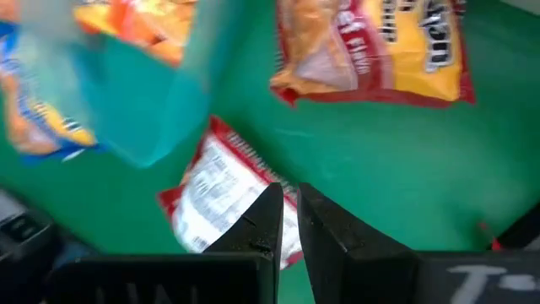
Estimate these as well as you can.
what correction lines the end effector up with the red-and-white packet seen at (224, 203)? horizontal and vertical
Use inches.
left 1.7 / down 2.0
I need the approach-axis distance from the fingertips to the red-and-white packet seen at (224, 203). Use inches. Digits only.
3.0
